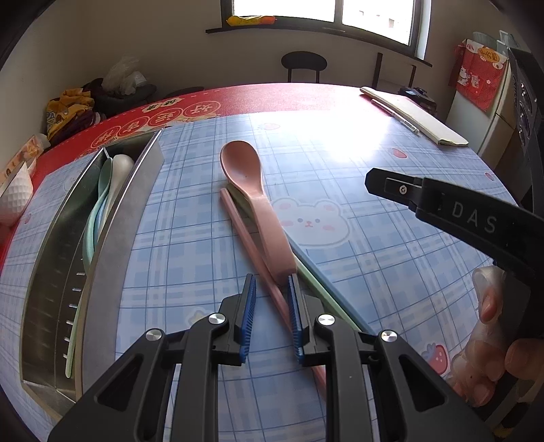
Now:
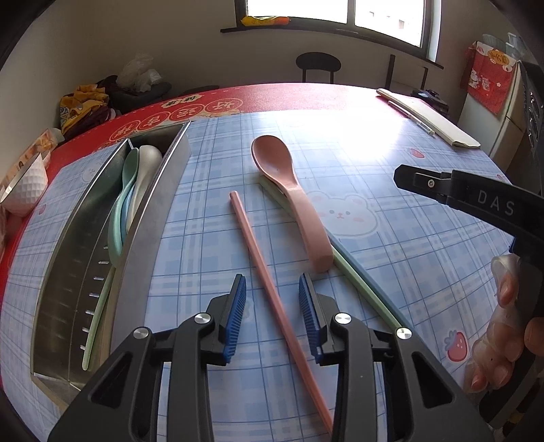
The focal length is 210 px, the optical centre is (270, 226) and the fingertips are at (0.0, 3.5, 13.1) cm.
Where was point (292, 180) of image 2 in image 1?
[259, 188]
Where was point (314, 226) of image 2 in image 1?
[276, 237]
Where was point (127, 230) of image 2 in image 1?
[97, 242]
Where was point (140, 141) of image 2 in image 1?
[116, 150]
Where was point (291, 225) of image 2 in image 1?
[255, 235]
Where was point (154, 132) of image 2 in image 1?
[129, 140]
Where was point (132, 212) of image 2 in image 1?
[102, 224]
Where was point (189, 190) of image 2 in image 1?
[160, 199]
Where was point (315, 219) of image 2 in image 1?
[277, 230]
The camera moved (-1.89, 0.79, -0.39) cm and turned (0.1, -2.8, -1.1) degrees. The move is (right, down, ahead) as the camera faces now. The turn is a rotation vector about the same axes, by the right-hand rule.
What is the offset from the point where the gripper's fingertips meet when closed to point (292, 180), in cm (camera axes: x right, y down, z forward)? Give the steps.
Same point in image 1: (259, 188)
Lens distortion: small
Corrected for the turn = (259, 188) rotated by (-0.1, 2.8, 1.1) degrees = (270, 188)
Disparity in x = 270 − 292 = -22 px
Pixels from centre = 270 − 270 = 0 px
Depth = (focal length × move right − pixels from centre × move ahead) ÷ disparity = (210 × (-1.89) − 0 × (-0.39)) ÷ (-22) = (-396.9 − 0) ÷ (-22) = -396.9 ÷ (-22) = 18.0 cm
Right of the camera = (x − centre x) × depth ÷ focal length = (292 − 270) × 18.0 ÷ 210 = 1.9 cm
Down from the camera = (y − centre y) × depth ÷ focal length = (180 − 226) × 18.0 ÷ 210 = -3.9 cm
From the fingertips = (right, down, depth) − fingertips = (1.9, -3.9, 18.0) − (0.0, 3.5, 13.1) = (1.9, -7.4, 4.9) cm
Between the fingers? no
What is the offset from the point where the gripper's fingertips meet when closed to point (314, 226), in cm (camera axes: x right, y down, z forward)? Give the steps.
Same point in image 1: (276, 237)
Lens distortion: small
Corrected for the turn = (276, 237) rotated by (-0.1, 2.8, 1.1) degrees = (286, 238)
Disparity in x = 286 − 314 = -28 px
Pixels from centre = 286 − 270 = 16 px
Depth = (focal length × move right − pixels from centre × move ahead) ÷ disparity = (210 × (-1.89) − 16 × (-0.39)) ÷ (-28) = (-396.9 − (-6.24)) ÷ (-28) = -390.66 ÷ (-28) = 14.0 cm
Right of the camera = (x − centre x) × depth ÷ focal length = (314 − 270) × 14.0 ÷ 210 = 2.9 cm
Down from the camera = (y − centre y) × depth ÷ focal length = (226 − 226) × 14.0 ÷ 210 = 0.0 cm
From the fingertips = (right, down, depth) − fingertips = (2.9, 0.0, 14.0) − (0.0, 3.5, 13.1) = (2.9, -3.5, 0.9) cm
Between the fingers? no
